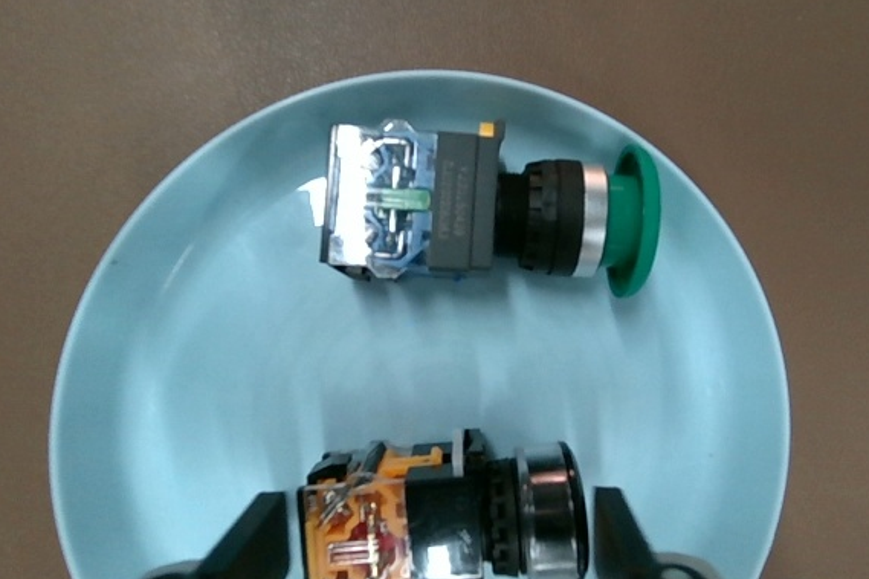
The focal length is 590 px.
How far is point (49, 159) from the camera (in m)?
0.157
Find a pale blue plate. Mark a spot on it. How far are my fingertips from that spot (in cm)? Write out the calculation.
Where the fingertips would meet: at (442, 508), depth ~ 16.4 cm
Pale blue plate: at (225, 358), depth ~ 15.9 cm
Ahead = object depth - fingertip depth = 15.9 - 16.4 = -0.5 cm
Right of the fingertips ~ -5.8 cm
Down from the fingertips ~ -4.2 cm
Total distance = sqrt(ahead**2 + right**2 + down**2) = sqrt((-0.5)**2 + (-5.8)**2 + (-4.2)**2) = 7.2 cm
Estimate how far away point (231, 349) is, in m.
0.159
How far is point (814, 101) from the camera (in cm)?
17.6
